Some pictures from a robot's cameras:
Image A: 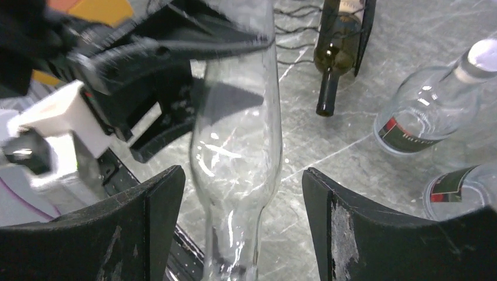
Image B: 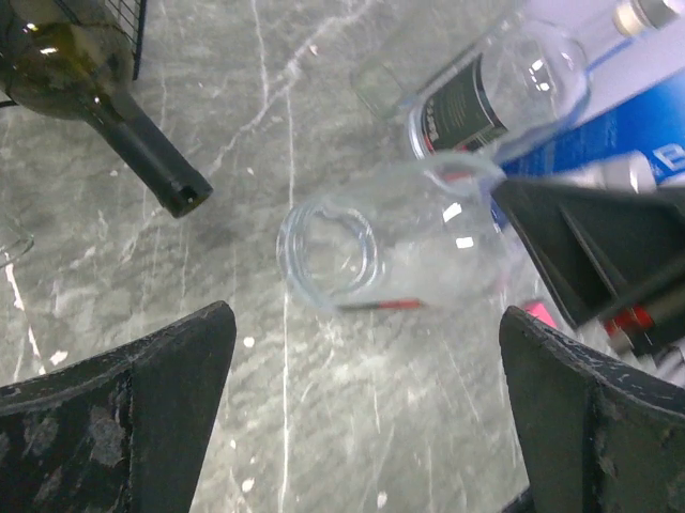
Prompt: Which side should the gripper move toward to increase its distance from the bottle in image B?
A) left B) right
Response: B

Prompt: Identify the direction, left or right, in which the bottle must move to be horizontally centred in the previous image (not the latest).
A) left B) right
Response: A

